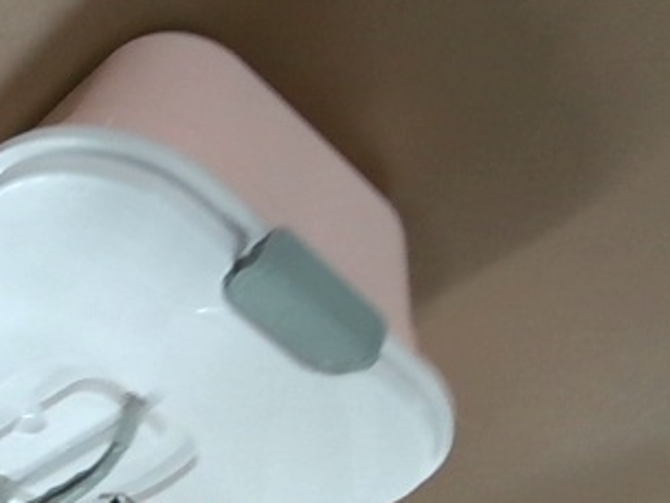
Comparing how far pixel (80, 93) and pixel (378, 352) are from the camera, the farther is pixel (80, 93).
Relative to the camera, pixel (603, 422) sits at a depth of 58.2 cm.
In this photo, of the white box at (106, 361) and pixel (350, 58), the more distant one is pixel (350, 58).
